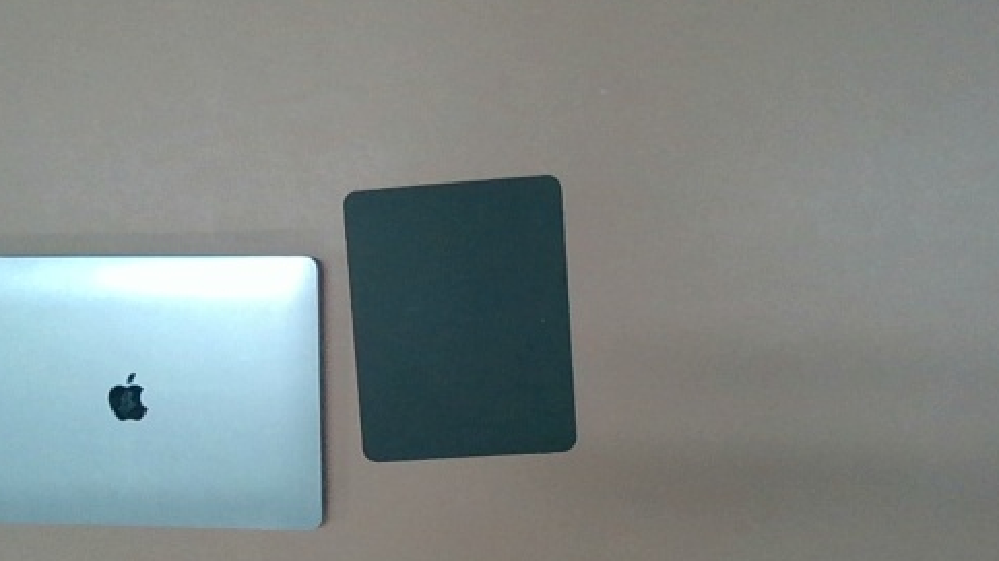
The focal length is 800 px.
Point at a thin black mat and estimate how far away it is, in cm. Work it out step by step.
Location: (461, 318)
Edge pixels: (452, 183), (469, 457)
Size in the image = sqrt((469 - 452)^2 + (457 - 183)^2) = 275 px
Physical size ≈ 20.9 cm
Depth = focal length * physical size / size in the image = 800 * 20.9 / 275 = 60.8 cm
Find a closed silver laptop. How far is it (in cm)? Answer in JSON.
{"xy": [124, 392], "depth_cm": 61.9}
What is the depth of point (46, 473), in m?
0.63
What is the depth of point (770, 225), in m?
0.59
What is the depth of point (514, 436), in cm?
61.5
